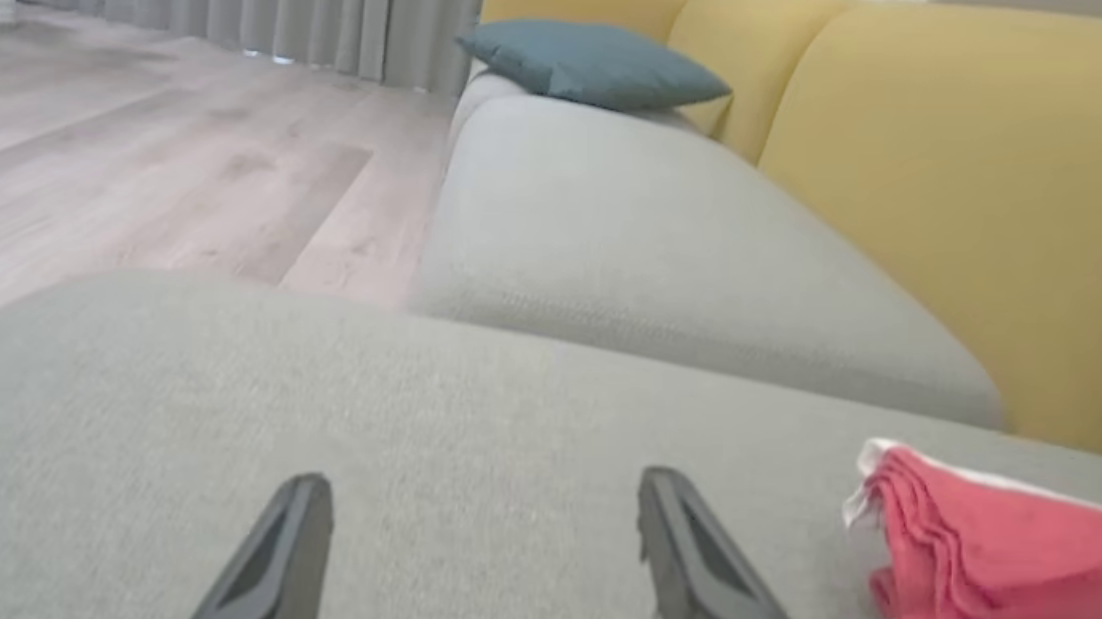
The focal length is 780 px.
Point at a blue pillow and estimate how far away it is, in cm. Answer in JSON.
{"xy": [582, 63], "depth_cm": 163.6}
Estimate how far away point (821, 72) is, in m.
1.402
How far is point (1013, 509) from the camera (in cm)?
28.1
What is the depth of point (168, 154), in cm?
191.3
